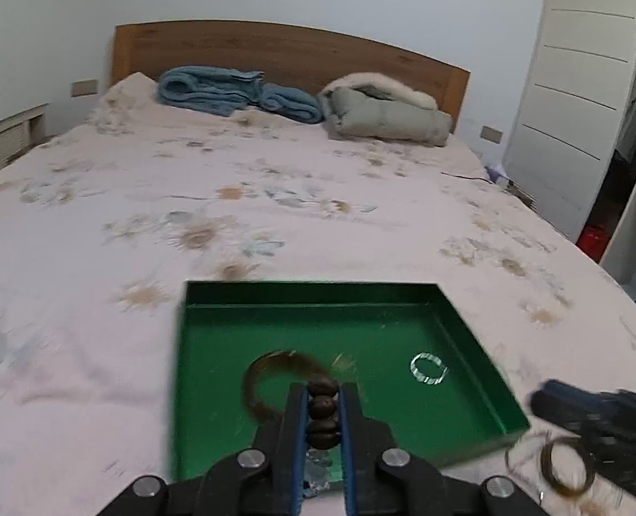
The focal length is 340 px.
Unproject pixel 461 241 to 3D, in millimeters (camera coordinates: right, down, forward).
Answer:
(282, -37, 637)

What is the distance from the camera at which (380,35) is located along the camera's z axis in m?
1.482

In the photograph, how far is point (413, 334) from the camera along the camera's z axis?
1.214 ft

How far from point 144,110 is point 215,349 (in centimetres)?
119.3

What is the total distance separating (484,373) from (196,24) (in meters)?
1.770

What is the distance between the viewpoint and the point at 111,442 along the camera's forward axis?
201 millimetres

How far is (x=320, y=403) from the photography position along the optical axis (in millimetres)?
104

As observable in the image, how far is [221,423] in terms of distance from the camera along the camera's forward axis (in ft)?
0.785

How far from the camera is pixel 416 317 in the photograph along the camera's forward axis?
1.303 feet

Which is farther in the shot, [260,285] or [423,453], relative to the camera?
[260,285]

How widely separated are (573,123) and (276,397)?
2.014 meters

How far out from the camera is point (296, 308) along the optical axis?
1.226 ft

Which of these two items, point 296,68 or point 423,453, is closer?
point 423,453

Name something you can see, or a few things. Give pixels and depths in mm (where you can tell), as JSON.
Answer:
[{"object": "grey coat", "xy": [384, 113], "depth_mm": 1228}, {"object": "green tray", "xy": [485, 367], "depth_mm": 311}, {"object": "brown beaded bracelet", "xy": [321, 415]}]

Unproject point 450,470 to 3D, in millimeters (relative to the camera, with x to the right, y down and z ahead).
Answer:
(109, 170, 225)

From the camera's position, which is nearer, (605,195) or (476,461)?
(476,461)

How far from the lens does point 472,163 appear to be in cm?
135.1

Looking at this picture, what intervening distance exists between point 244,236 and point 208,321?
0.195 m
